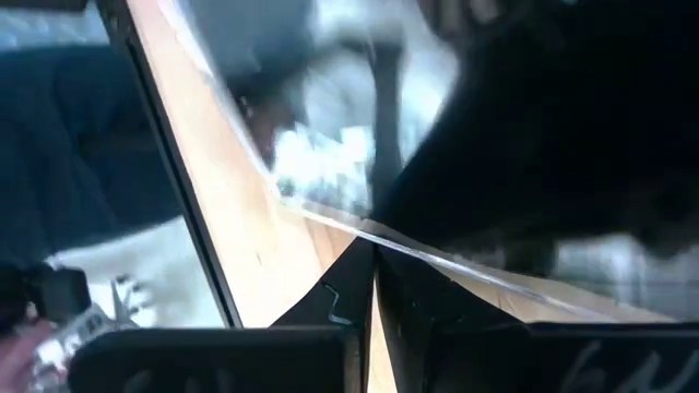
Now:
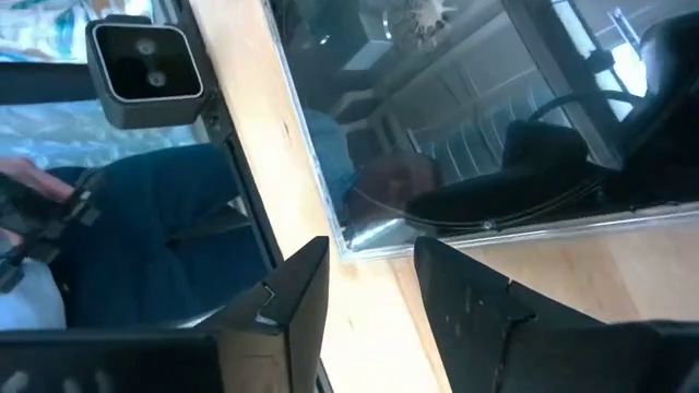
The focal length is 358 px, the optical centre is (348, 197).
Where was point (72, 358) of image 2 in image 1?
on the gripper
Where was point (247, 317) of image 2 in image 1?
on the gripper
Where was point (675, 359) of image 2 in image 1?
on the gripper
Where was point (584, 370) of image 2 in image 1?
on the gripper
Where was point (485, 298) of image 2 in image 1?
on the gripper
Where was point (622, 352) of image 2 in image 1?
on the gripper
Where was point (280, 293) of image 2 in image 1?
on the gripper
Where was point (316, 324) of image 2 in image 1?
on the gripper
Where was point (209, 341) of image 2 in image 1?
on the gripper
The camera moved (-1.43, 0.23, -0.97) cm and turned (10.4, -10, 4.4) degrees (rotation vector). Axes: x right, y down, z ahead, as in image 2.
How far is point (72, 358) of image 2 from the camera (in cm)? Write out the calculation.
Same point in image 1: it moves with the camera, so can't triangulate
Estimated depth ≈ 3.4 cm
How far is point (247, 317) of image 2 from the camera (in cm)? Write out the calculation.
Same point in image 1: it moves with the camera, so can't triangulate
Estimated depth ≈ 6.1 cm
